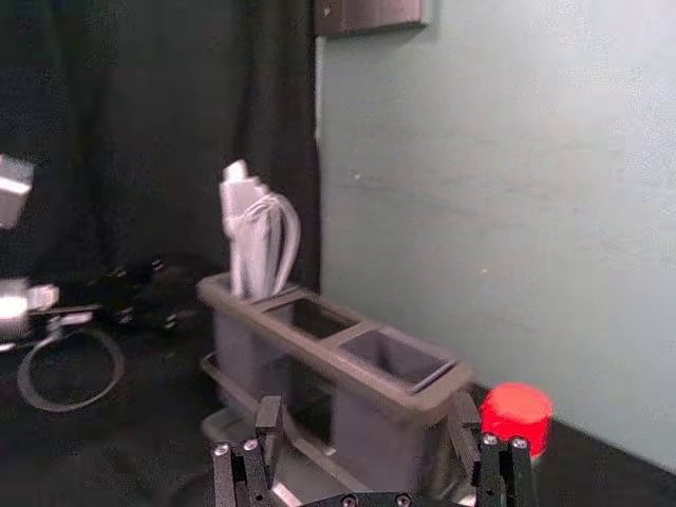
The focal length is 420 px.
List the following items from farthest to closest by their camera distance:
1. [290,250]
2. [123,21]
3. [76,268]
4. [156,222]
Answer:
[156,222]
[76,268]
[123,21]
[290,250]

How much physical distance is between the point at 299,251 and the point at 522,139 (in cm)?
55.4

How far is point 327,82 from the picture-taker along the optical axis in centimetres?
92.5

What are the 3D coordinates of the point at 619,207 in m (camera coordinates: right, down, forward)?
(0.419, -0.070, 0.612)

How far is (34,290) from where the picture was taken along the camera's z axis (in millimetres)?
397

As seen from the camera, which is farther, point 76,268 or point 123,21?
point 76,268

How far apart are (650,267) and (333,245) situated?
629mm

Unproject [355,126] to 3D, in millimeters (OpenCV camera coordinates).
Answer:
(39, -278, 901)

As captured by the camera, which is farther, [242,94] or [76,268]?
[242,94]

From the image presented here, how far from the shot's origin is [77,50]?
69.3 cm

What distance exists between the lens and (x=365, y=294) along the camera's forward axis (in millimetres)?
981

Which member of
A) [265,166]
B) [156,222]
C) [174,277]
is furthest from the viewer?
[265,166]

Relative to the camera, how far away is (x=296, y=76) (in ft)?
2.947

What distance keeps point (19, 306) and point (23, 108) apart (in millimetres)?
460

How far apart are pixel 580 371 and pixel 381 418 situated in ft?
1.974

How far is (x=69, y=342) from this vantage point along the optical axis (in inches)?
21.25

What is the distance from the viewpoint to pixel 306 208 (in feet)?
3.241

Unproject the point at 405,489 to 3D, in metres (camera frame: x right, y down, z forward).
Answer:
(0.041, 0.143, 0.251)

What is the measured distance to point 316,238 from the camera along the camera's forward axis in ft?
3.337

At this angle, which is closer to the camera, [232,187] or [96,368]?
[232,187]

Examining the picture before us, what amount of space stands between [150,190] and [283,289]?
0.616 m

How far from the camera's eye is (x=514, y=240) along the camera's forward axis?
28.54 inches

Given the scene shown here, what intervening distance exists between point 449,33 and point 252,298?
24.57 inches
